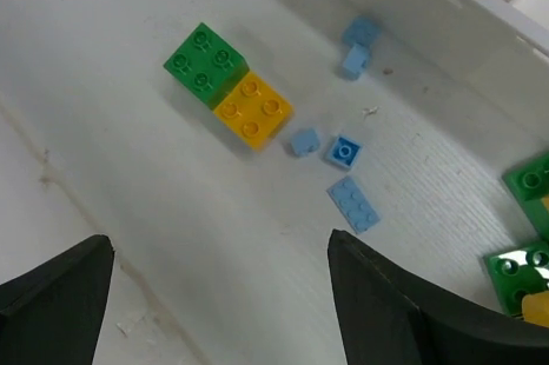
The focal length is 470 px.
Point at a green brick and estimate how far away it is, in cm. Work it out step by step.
Pixel: (205, 62)
Edges: (183, 44), (232, 88)
Span in the image = √((232 - 183)² + (88 - 44)²) = 66 px
True span ≈ 3.4 cm
Distance from the camera = focal length × true span / span in the image = 470 × 3.4 / 66 = 24.2 cm
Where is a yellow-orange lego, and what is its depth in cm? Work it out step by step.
Pixel: (255, 112)
Edges: (232, 91), (277, 131)
Span in the image = √((277 - 232)² + (131 - 91)²) = 60 px
True span ≈ 3.3 cm
Distance from the camera = focal length × true span / span in the image = 470 × 3.3 / 60 = 25.9 cm
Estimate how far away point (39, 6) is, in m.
0.328
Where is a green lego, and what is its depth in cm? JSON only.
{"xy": [522, 271], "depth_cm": 24.6}
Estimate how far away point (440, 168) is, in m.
0.268
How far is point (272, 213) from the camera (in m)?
0.283
